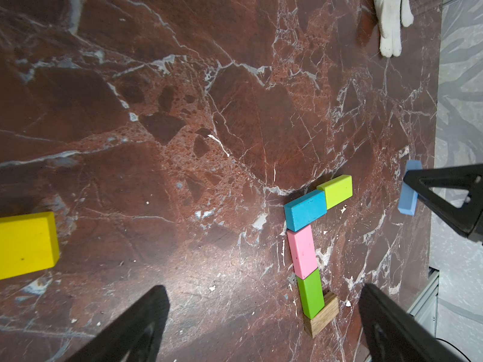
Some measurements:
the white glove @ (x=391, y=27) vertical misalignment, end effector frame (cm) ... up by 14.8
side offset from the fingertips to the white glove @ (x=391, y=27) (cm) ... right by 21.4
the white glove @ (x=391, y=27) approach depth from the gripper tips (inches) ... 13.7
